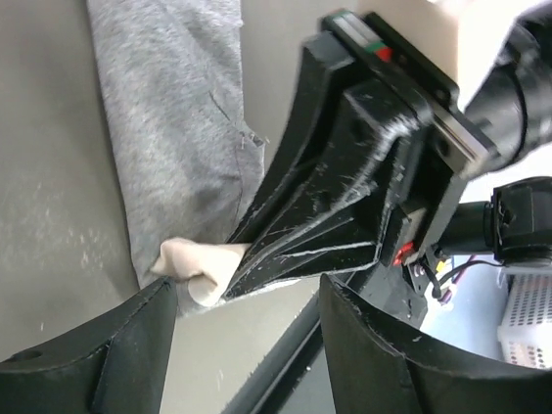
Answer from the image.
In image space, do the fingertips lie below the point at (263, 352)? No.
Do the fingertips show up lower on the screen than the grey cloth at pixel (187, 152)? Yes.
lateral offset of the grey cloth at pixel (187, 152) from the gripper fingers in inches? Left: 1.3 inches.
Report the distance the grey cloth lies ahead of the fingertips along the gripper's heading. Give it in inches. 3.4 inches.
